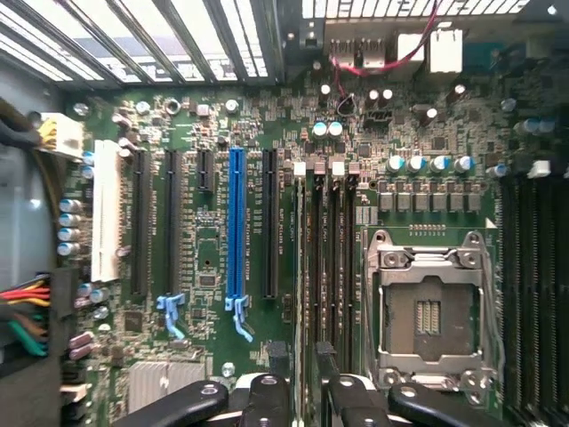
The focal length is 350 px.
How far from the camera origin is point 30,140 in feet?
0.61

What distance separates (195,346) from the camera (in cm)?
22.0

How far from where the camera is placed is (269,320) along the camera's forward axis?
0.22 m

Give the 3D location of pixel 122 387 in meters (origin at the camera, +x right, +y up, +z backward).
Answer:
(-0.104, -0.109, -0.222)

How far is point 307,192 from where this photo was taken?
0.716 ft

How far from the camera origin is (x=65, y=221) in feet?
0.72

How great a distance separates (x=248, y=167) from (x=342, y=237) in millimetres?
74

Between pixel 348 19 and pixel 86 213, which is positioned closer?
pixel 348 19

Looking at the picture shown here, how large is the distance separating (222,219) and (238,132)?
0.06 metres

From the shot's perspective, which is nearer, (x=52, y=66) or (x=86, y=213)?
(x=52, y=66)

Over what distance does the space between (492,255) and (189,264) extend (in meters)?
0.19

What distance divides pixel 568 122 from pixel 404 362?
0.18m

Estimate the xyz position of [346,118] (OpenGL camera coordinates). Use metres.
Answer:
(0.039, 0.062, -0.220)

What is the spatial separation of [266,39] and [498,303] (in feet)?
0.66

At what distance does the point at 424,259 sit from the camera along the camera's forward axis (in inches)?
8.24

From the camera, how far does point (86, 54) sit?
0.19 m

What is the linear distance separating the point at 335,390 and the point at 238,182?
0.14 m

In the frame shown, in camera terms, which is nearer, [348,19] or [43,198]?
[348,19]

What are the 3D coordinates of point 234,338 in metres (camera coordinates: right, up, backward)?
(-0.031, -0.076, -0.219)

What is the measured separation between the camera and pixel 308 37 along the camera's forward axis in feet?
0.64

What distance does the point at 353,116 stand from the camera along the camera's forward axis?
220mm
